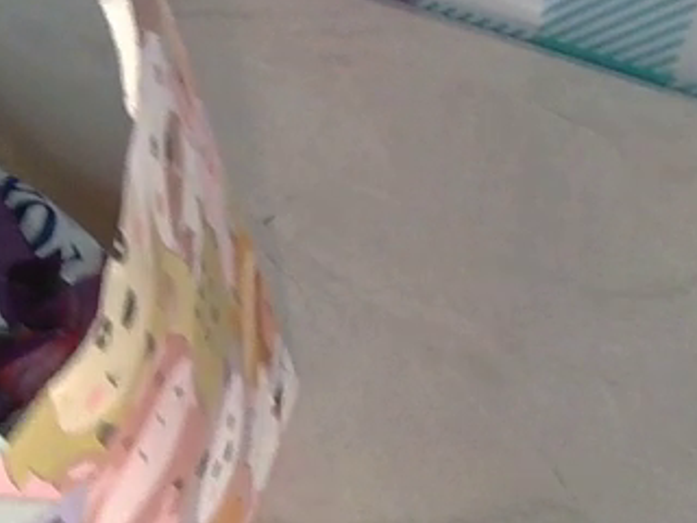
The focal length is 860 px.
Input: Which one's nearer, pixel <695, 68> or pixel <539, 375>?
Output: Pixel <539, 375>.
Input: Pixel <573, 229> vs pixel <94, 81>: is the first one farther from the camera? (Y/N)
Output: Y.
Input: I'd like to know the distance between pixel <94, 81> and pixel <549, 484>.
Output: Around 26.9 cm.
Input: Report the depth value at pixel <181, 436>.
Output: Around 21.3 cm.
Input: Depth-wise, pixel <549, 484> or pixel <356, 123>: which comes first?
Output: Pixel <549, 484>.
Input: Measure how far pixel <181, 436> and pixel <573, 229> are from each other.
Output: Around 31.8 cm.
